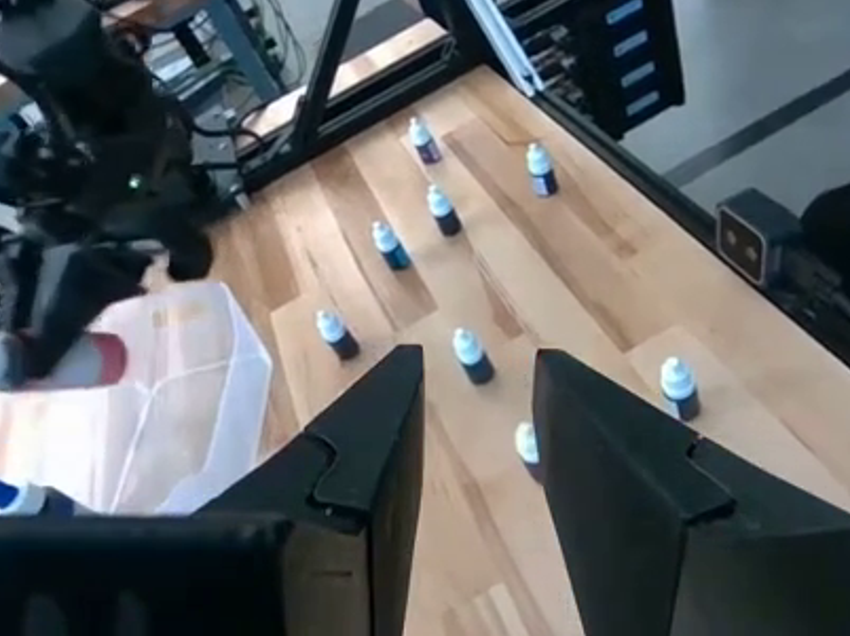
[INFO] left or right from the fingertips to the white cap @ (679,381): right
[INFO] camera-to-white cap @ (679,381) distance: 39 cm
